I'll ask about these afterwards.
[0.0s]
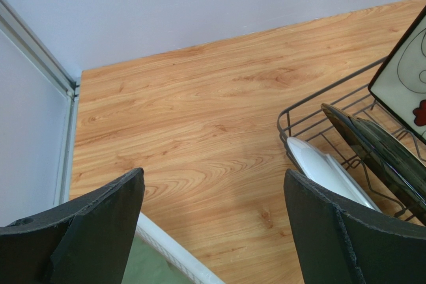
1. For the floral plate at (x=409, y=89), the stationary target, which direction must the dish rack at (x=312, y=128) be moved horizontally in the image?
right
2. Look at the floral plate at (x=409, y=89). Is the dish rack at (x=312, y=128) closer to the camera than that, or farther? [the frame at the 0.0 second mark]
farther
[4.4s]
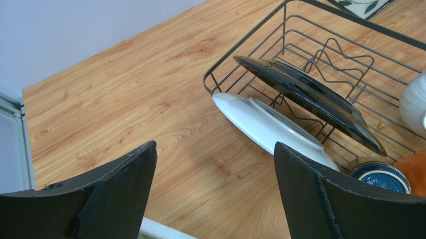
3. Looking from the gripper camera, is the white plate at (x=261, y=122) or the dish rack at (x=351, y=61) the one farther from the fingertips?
the dish rack
